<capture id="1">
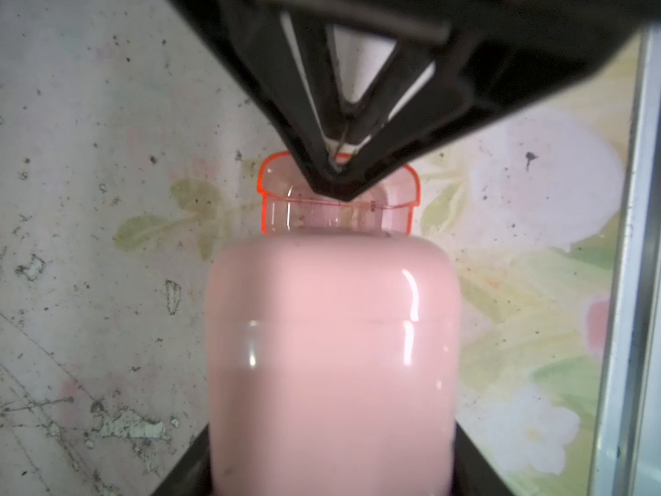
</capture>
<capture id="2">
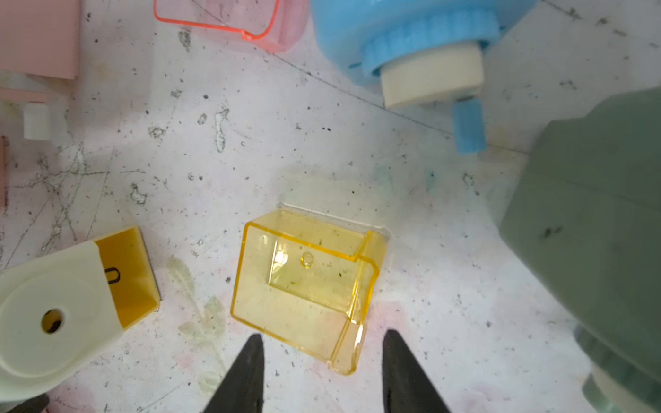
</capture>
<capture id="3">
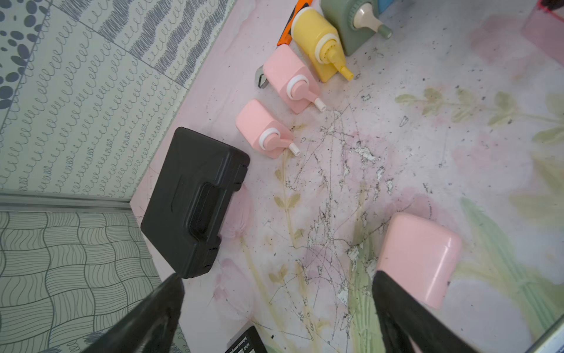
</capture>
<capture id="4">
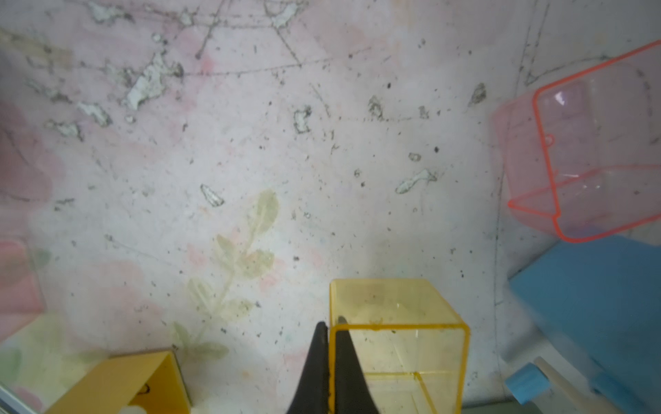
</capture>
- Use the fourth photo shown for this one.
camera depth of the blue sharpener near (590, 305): 9.5 cm
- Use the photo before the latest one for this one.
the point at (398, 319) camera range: 7.7 cm
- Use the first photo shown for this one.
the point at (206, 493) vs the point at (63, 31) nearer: The point at (206, 493)
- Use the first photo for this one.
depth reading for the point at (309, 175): 9.6 cm
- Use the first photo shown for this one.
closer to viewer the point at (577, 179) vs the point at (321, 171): The point at (321, 171)
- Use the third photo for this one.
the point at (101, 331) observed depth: 36.2 cm
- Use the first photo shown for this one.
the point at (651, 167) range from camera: 13.5 cm
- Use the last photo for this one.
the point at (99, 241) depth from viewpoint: 13.6 cm
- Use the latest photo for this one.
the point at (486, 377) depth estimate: 14.7 cm
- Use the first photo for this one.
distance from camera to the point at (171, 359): 13.8 cm
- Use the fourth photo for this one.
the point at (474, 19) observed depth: 10.8 cm
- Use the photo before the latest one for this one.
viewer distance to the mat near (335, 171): 30.2 cm
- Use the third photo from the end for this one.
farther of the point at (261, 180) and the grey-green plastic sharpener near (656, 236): The point at (261, 180)
